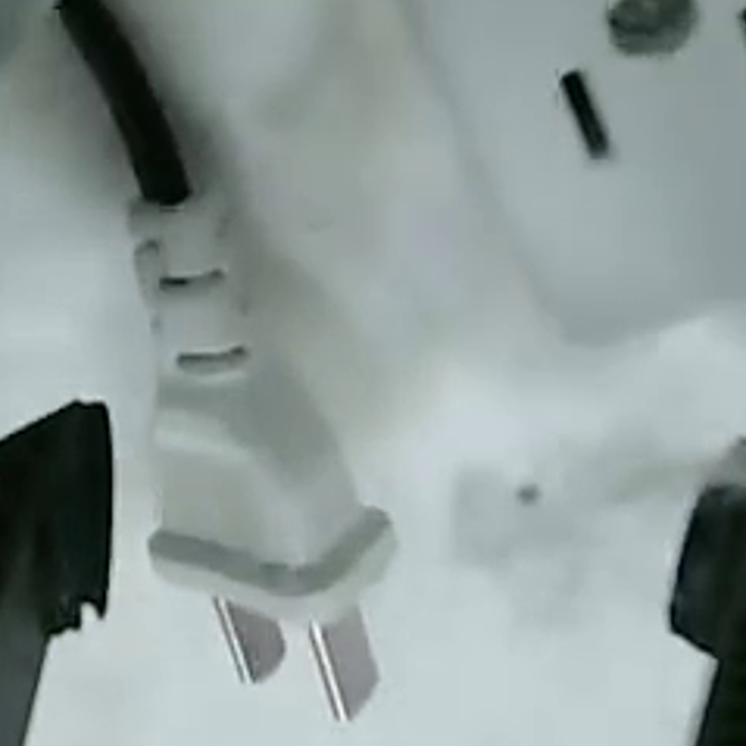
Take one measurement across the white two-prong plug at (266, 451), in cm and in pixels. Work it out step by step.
Real size ~ 1.9 cm
Endpoints: (160, 508), (326, 420)
Apparent size = sqrt((326 - 160)**2 + (508 - 420)**2) = 188 px
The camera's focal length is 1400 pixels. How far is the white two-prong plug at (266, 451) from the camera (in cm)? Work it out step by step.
Distance = focal length * real size / apparent size = 1400 * 1.9 / 188 = 14.1 cm
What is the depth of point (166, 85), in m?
0.123
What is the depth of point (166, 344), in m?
0.133
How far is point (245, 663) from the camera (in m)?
0.154
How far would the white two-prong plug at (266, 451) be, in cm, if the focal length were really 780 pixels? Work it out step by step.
Distance = focal length * real size / apparent size = 780 * 1.9 / 188 = 7.9 cm
